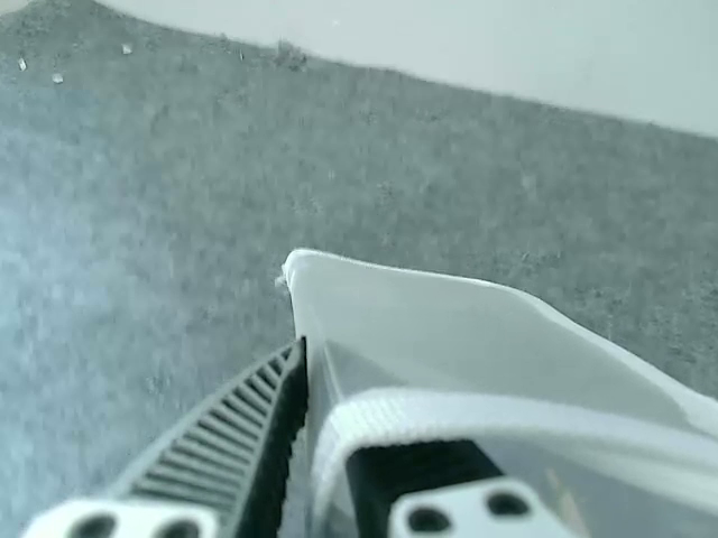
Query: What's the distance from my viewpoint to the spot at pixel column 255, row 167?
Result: About 34.4 cm
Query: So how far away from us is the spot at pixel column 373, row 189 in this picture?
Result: About 33.9 cm
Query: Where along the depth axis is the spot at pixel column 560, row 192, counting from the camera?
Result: About 34.3 cm
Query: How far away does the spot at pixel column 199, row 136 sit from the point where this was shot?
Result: About 35.6 cm
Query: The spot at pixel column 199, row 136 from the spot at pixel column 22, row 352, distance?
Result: About 17.5 cm
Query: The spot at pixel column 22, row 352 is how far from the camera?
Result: About 27.9 cm
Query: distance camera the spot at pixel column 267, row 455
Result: About 9.1 cm
